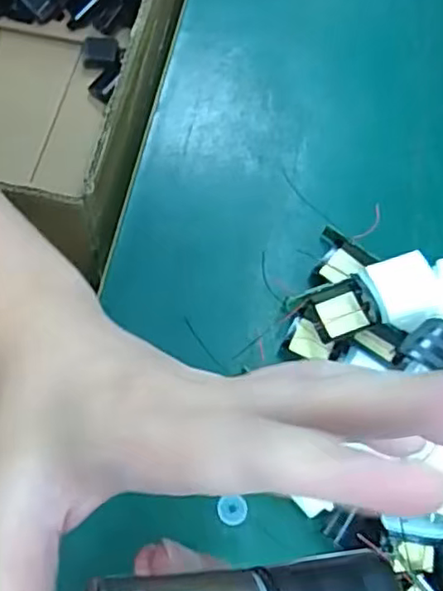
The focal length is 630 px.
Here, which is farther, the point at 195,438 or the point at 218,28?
the point at 218,28

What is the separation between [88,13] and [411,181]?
0.507 meters

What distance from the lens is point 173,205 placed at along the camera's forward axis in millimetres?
454

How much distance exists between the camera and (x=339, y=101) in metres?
0.499

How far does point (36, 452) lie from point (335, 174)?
0.336m

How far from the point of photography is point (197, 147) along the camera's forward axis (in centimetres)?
46.7

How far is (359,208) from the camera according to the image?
46.4 centimetres

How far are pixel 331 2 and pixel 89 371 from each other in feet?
1.460

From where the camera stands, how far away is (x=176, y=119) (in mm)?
469

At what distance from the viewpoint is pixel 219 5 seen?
51.9 cm

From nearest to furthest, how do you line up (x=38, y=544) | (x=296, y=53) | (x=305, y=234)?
(x=38, y=544)
(x=305, y=234)
(x=296, y=53)

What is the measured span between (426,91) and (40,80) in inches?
19.60

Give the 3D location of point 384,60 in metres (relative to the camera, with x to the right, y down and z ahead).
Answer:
(0.133, -0.195, 0.516)

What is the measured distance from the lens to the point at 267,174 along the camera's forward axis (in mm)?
467

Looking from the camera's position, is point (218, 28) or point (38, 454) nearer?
point (38, 454)

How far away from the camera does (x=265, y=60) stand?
49.8 centimetres

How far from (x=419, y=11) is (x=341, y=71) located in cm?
10.1

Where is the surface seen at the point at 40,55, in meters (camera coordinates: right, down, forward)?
(-0.238, -0.317, 0.781)

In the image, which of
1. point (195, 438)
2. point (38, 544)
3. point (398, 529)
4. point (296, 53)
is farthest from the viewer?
point (296, 53)

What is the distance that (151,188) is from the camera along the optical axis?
456mm

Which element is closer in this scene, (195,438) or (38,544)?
(195,438)

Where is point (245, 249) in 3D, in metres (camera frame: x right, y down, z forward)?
(0.016, -0.034, 0.445)

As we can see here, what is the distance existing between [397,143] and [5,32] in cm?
55.0
